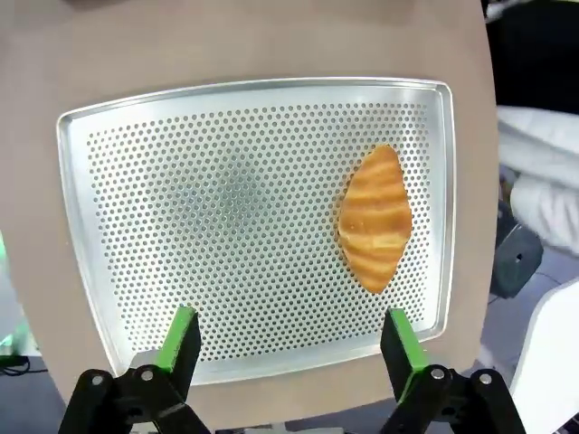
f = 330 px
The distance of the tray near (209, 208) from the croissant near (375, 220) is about one hundred fifty-four millimetres.
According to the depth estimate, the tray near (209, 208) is three hundred two millimetres from the camera.
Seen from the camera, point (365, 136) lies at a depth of three hundred thirteen millimetres.
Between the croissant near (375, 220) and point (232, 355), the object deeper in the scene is point (232, 355).
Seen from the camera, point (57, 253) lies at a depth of two hundred eighty-four millimetres.
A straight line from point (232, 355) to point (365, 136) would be two hundred seventy-three millimetres long.
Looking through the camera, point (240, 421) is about three hundred sixty-seven millimetres away.
